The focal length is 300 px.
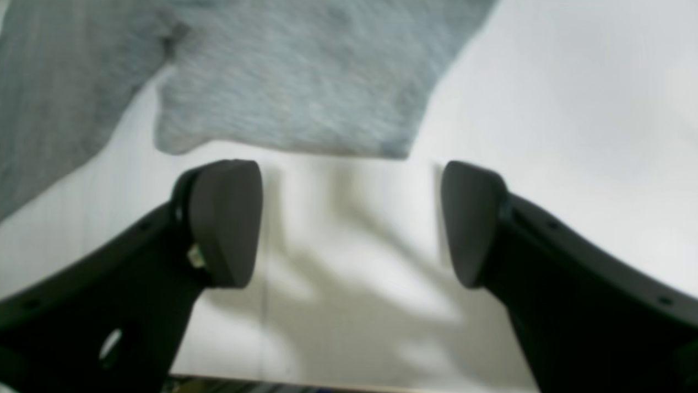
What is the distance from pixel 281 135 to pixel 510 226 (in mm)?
142

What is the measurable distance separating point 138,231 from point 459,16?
0.511 ft

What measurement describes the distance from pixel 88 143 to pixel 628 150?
0.366 meters

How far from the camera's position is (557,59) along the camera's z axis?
12.7cm

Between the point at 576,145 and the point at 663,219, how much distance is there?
0.039 metres

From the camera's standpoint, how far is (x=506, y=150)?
0.132m

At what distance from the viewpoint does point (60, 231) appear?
0.270 metres

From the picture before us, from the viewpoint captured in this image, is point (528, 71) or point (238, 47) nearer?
point (528, 71)

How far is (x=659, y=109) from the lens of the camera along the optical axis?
11.2cm

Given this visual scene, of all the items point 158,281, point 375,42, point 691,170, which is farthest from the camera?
point 375,42

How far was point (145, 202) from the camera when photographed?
226 mm

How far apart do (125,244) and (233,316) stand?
0.139 meters

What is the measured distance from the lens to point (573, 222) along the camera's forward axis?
120 millimetres

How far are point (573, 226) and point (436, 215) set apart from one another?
53 millimetres

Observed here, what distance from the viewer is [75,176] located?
266 millimetres

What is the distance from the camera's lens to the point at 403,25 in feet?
0.502

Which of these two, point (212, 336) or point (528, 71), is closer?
point (528, 71)

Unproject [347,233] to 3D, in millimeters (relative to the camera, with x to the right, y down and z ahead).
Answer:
(-1, 20, 159)

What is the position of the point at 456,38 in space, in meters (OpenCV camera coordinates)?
(0.051, -0.075, 0.143)

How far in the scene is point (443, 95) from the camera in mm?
144

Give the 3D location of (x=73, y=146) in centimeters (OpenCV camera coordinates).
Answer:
(-24.9, -4.5, 27.0)

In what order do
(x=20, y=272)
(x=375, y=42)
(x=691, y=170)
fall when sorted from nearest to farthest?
(x=691, y=170)
(x=375, y=42)
(x=20, y=272)

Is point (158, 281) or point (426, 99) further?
point (426, 99)
